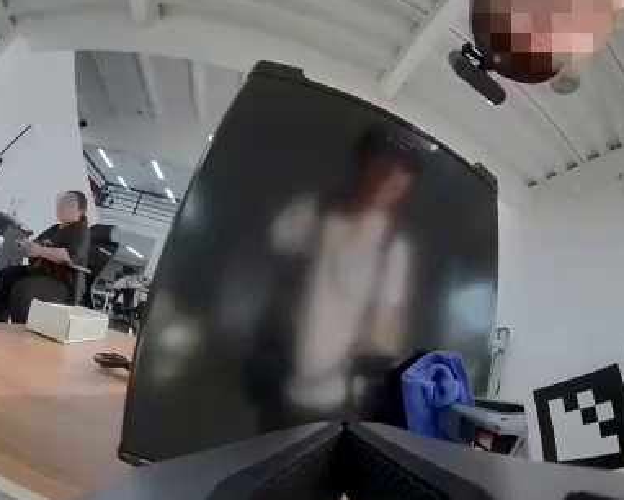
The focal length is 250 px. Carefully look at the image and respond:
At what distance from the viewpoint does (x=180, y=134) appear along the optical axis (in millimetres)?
4770

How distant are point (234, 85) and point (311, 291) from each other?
4528mm

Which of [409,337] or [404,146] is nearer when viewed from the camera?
[409,337]

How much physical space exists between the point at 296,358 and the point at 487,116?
2.417 meters

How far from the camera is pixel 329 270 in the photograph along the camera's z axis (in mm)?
230

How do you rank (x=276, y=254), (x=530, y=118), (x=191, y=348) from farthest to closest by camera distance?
(x=530, y=118) > (x=276, y=254) > (x=191, y=348)

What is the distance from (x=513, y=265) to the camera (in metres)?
2.217

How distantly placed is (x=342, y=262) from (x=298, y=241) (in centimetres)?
4.6

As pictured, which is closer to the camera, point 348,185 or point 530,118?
point 348,185

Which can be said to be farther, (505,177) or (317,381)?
(505,177)

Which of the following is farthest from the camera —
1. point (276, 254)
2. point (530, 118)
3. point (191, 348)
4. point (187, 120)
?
point (187, 120)

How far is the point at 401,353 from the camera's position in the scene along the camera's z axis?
0.223 m

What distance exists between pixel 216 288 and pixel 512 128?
2.535m

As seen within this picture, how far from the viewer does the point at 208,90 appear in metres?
3.837

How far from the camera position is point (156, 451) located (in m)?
0.150

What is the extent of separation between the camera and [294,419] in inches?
7.21

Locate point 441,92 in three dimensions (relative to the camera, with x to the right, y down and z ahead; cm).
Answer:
(96.5, -129.2, 169.8)

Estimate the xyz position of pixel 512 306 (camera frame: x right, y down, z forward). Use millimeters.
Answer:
(2088, 509, 2047)

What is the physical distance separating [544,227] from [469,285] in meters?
2.802

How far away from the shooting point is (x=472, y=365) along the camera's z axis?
241 mm

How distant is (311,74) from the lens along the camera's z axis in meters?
1.693

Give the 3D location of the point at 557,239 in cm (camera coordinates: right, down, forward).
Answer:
(238.7, -23.4, 178.5)

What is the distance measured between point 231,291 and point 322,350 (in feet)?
0.312
